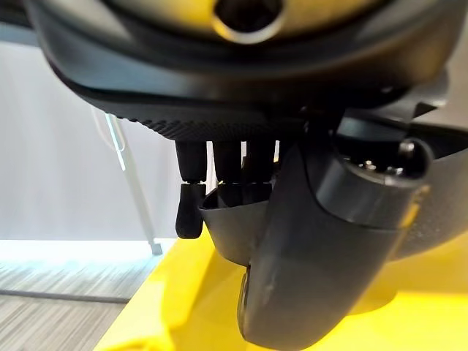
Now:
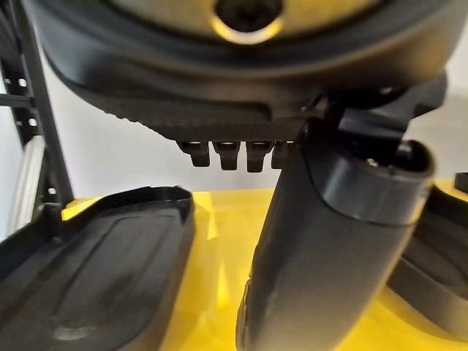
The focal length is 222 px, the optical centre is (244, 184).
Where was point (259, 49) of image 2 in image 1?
on the gripper
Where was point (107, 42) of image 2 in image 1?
on the gripper
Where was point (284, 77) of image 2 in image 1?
on the gripper
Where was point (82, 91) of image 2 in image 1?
on the gripper
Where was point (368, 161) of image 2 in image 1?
on the gripper
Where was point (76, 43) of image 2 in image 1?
on the gripper
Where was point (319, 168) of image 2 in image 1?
on the gripper
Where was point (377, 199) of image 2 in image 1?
on the gripper
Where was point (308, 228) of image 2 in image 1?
on the gripper
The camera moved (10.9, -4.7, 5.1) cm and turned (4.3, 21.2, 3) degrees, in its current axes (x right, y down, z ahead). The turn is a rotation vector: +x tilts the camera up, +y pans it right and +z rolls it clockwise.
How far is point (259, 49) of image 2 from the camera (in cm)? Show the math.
In image 1: it moves with the camera, so can't triangulate
Depth by eye: about 4.7 cm
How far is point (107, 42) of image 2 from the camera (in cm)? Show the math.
In image 1: it moves with the camera, so can't triangulate
Depth by eye: about 4.5 cm
